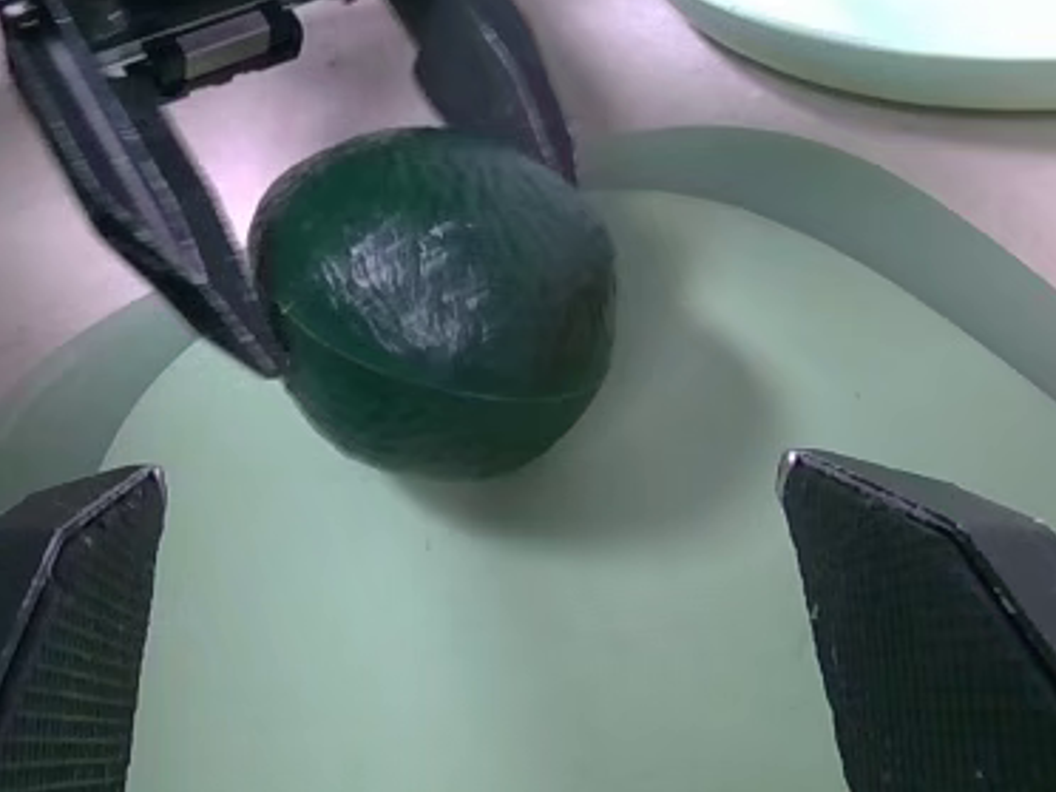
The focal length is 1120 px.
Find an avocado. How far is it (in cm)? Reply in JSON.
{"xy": [441, 293], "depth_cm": 16.5}
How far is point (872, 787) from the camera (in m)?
0.084
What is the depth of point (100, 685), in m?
0.081
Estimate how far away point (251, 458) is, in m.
0.209
